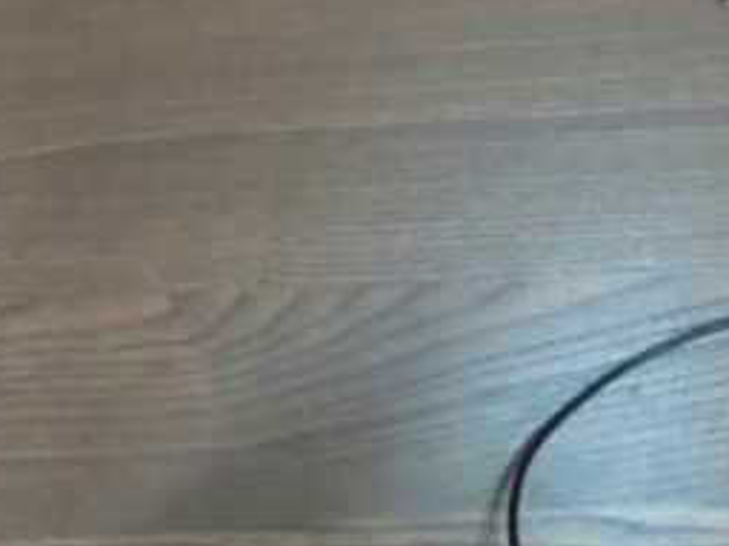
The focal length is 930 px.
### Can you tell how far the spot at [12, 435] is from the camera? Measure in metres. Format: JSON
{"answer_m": 0.494}

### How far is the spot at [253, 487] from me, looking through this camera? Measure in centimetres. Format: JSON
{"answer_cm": 47.6}

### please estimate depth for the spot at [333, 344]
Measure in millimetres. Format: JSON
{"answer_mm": 490}

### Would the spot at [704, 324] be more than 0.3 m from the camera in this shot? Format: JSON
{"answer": true}

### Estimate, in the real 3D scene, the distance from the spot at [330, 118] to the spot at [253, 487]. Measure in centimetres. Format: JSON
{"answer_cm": 20.2}

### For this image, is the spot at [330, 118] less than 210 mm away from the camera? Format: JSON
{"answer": false}

